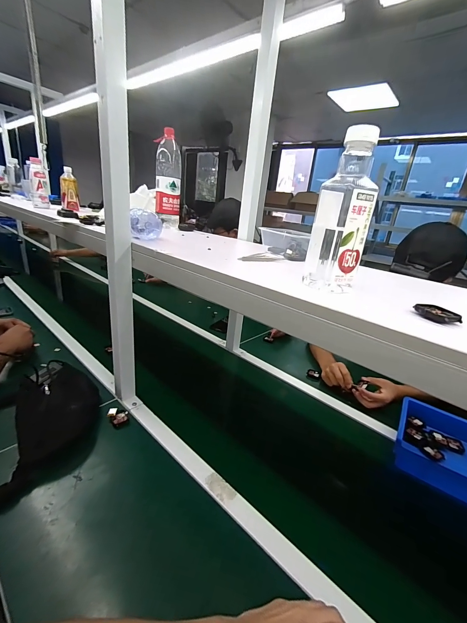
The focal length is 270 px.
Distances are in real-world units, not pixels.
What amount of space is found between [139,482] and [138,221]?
565 mm

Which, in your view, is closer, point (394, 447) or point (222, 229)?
point (394, 447)

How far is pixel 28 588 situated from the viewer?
0.384 metres

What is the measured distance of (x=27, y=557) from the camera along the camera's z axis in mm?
414

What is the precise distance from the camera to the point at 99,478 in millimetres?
543

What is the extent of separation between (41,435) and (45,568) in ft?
0.759

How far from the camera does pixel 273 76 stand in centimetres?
75.5

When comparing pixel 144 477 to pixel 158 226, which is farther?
pixel 158 226

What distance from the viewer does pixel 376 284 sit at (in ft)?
1.532

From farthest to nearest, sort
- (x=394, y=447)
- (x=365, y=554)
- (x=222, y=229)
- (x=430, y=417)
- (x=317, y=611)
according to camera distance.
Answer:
(x=222, y=229) > (x=430, y=417) > (x=394, y=447) > (x=365, y=554) > (x=317, y=611)

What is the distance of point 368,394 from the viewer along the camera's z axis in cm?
80.4

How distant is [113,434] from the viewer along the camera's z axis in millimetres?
638

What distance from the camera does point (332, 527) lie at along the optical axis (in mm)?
523

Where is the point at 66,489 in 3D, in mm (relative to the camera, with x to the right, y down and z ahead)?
(-317, 337, 518)

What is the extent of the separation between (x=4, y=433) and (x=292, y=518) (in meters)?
0.643

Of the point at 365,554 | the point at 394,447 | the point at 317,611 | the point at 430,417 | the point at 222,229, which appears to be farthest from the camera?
the point at 222,229

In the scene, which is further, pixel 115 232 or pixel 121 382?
pixel 121 382

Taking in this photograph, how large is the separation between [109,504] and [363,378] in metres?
0.724

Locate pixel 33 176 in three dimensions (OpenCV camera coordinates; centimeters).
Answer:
(-82.3, -55.7, 112.4)

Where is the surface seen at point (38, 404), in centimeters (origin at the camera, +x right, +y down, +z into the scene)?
(-44.1, 21.2, 61.8)

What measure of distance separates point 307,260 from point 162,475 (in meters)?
0.505

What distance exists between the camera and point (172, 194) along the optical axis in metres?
0.965

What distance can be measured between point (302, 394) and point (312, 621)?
509 millimetres
